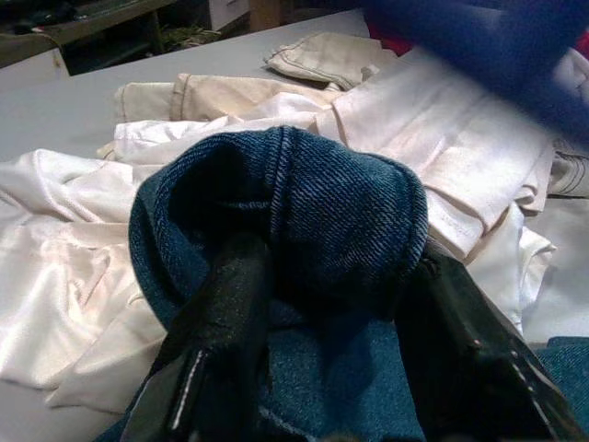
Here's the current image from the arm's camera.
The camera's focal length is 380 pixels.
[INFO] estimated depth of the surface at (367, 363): 11.4 cm.
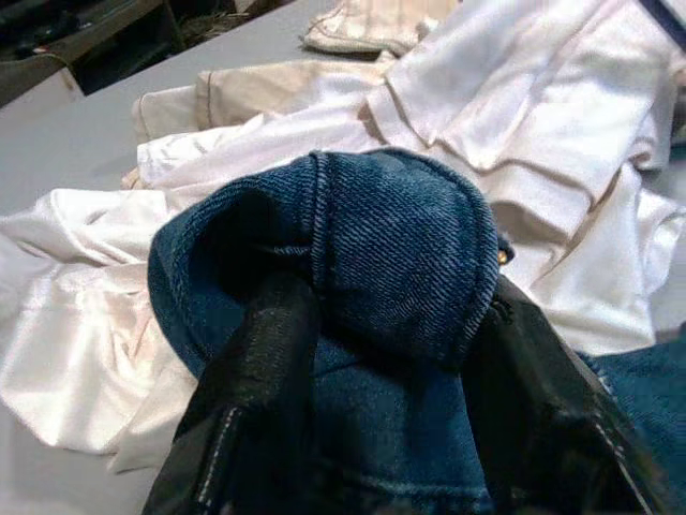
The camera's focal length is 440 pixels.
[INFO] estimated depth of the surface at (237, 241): 9.3 cm.
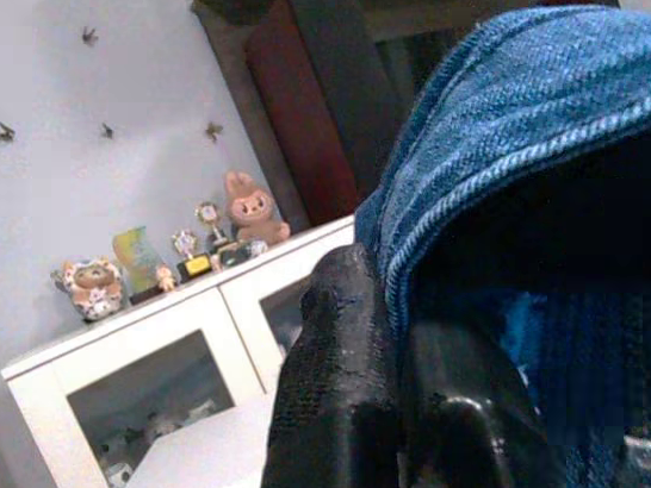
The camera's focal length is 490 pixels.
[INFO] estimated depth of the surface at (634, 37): 6.1 cm.
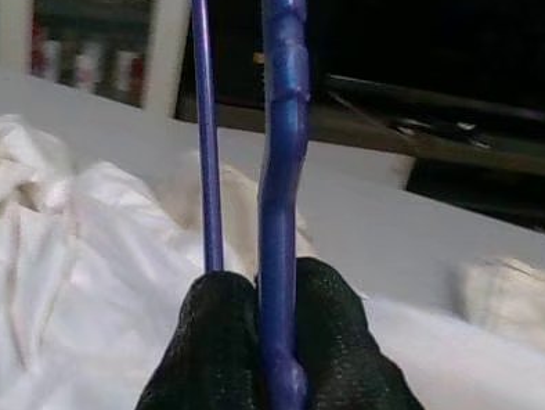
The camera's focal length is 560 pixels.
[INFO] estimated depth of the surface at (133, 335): 24.3 cm.
